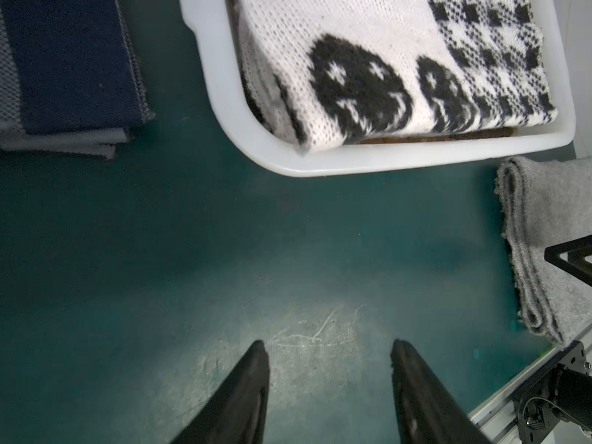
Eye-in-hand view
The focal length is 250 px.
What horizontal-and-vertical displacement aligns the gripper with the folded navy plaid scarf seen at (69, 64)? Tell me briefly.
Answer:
15.3 cm to the left and 9.8 cm up, roughly.
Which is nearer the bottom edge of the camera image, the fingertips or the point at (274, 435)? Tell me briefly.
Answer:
The point at (274, 435) is closer to the bottom edge than the fingertips.
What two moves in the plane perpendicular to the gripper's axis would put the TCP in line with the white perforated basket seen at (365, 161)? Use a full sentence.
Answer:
The move is 1.7 cm to the right and 5.3 cm up.
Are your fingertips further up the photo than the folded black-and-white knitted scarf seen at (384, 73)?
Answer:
No.
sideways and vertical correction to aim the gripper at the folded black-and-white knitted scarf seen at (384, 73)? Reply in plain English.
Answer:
3.2 cm to the right and 9.3 cm up, then it's aligned.
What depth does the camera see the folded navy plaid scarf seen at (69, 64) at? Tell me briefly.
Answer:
Estimated at 14.3 cm.
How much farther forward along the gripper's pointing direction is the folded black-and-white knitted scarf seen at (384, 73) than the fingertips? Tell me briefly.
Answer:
It's 11.4 cm.
